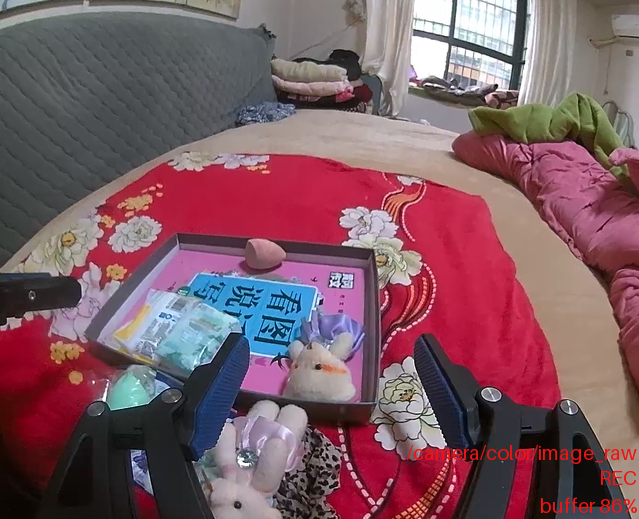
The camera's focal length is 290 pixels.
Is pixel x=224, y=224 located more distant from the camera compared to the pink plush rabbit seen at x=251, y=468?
Yes.
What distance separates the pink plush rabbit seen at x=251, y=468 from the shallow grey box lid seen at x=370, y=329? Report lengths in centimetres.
18 centimeters.
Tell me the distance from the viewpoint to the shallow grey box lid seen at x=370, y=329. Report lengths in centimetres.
28 centimeters.
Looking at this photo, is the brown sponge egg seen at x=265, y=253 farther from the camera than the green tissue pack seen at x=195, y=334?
Yes.
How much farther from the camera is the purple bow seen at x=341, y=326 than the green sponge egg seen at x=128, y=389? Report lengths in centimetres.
8 centimeters.
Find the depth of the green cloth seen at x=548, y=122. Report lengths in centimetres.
66 centimeters.
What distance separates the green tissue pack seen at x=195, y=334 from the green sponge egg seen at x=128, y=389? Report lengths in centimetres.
9 centimeters.
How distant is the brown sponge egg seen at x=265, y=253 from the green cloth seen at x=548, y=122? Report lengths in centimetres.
101 centimeters.
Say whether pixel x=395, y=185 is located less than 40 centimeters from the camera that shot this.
No.
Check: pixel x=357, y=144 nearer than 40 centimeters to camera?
No.
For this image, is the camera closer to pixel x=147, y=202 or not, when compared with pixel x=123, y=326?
No.
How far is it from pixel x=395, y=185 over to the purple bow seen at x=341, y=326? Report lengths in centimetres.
44 centimeters.
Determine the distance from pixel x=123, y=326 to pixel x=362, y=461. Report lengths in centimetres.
28 centimeters.
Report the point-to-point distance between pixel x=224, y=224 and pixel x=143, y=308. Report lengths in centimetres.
22 centimeters.
